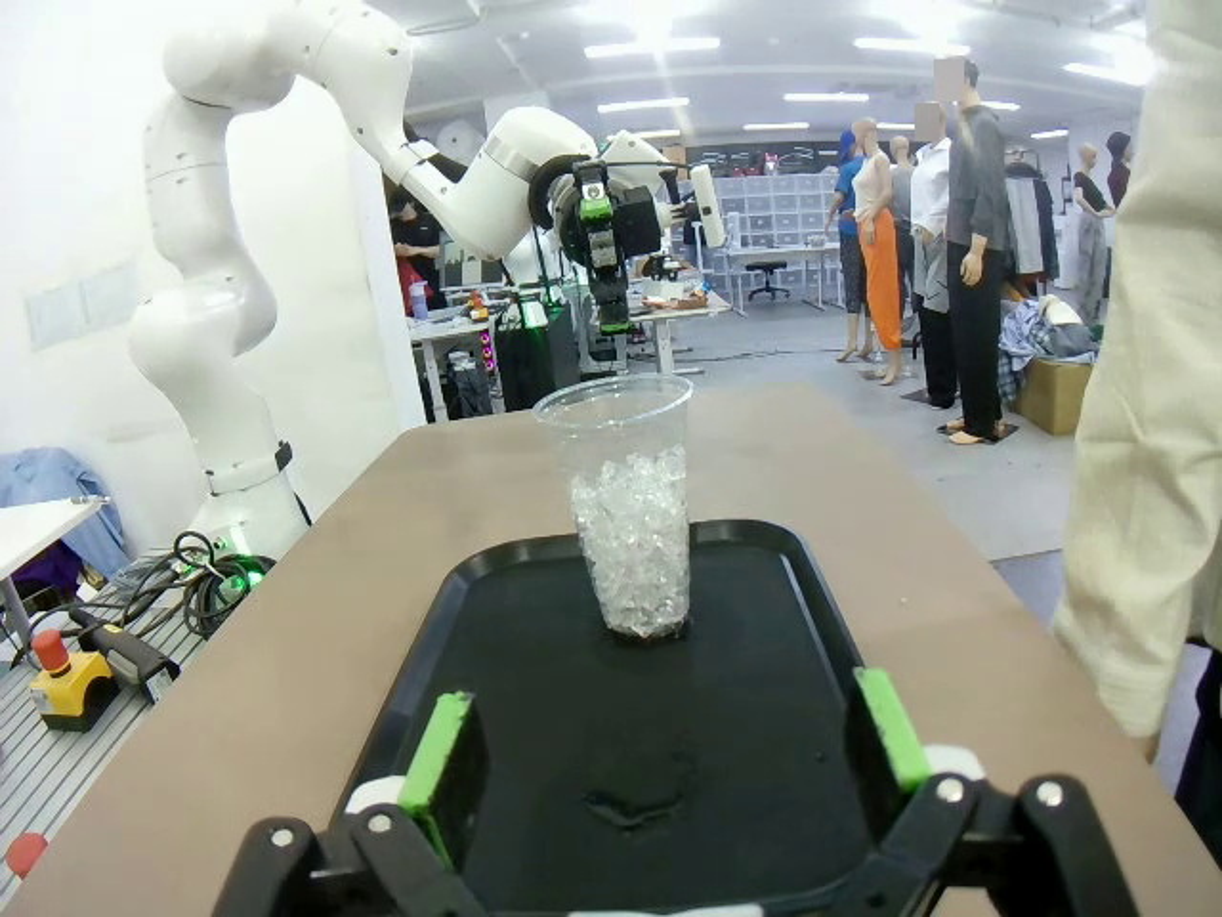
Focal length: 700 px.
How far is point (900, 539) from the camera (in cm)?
46.2
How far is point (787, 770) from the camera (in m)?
0.28
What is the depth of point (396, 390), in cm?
187.3
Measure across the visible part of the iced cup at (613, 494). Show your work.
Actual size ≈ 14.7 cm
Endpoints: (613, 379), (613, 629)
Apparent size = 629 - 379 = 250 px
